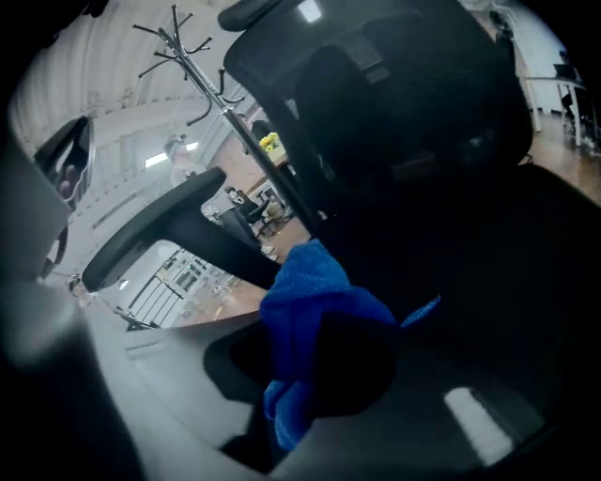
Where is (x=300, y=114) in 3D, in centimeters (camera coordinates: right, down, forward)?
(-0.2, -21.6, 19.6)

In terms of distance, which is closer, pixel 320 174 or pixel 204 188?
pixel 204 188

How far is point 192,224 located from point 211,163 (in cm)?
401.9

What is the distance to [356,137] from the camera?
18.7 cm

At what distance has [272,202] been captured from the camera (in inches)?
102.03

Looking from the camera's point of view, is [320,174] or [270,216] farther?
[270,216]

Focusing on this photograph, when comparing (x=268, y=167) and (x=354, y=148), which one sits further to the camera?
(x=268, y=167)

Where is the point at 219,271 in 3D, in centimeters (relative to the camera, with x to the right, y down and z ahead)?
(-155.4, 59.1, 244.7)

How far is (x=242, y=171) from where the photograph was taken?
113.80 inches

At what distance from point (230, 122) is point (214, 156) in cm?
356.9

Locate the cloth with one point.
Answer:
(311, 301)

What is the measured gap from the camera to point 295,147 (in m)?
0.238

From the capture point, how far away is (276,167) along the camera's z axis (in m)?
0.442

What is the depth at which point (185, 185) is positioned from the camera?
155 millimetres

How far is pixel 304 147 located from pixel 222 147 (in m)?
3.659

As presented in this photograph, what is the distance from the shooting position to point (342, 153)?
0.706 feet

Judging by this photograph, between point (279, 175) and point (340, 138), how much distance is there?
0.290 meters

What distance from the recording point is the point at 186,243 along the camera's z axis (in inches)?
6.78
